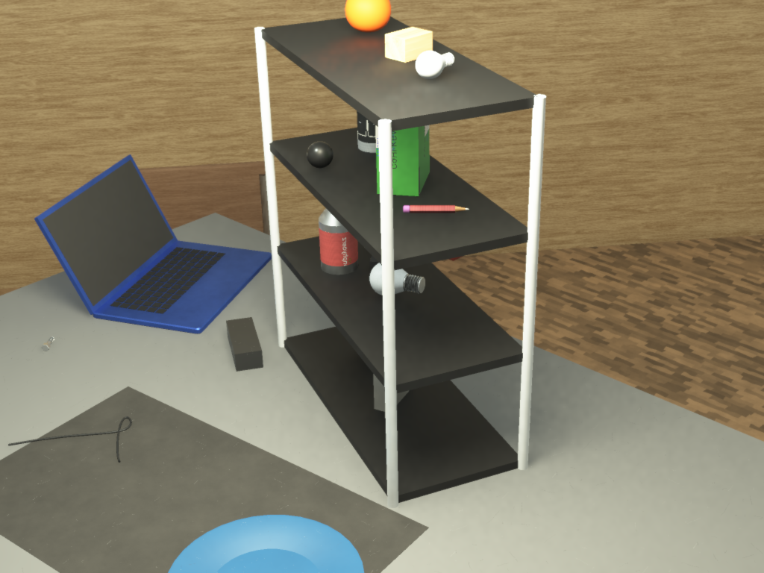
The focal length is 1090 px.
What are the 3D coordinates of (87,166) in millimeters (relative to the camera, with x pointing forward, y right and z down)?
(3915, -1056, -432)

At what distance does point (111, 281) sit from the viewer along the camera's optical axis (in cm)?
207.4

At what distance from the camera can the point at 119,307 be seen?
6.646 ft

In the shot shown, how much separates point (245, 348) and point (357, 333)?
1.146ft

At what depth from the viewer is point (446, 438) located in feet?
5.359

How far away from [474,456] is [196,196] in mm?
1483

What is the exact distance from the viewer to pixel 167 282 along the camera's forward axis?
211.0cm

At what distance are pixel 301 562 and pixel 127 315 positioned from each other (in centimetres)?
75.2

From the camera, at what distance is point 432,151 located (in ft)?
13.259

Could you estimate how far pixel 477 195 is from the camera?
1526 mm

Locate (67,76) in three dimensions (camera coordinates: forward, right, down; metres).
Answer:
(3.760, -1.084, -0.724)

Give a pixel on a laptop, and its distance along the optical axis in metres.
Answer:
(141, 257), 2.168 metres

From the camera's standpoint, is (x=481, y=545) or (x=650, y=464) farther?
(x=650, y=464)

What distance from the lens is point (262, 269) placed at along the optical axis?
218.0 cm

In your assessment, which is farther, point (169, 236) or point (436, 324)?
point (169, 236)

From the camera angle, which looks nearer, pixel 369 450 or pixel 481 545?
pixel 481 545

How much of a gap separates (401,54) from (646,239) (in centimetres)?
302.3

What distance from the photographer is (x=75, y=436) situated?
1.679 metres
